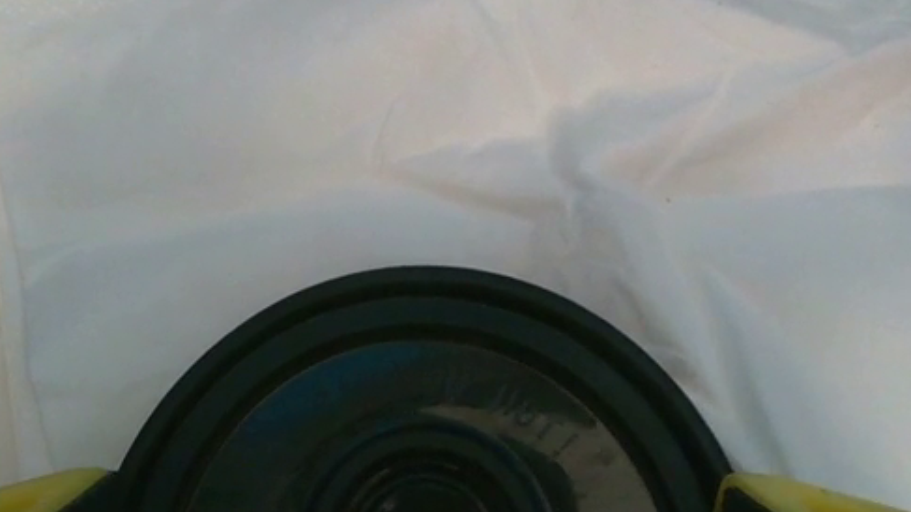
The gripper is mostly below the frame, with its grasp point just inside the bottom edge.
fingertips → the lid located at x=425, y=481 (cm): 0.7
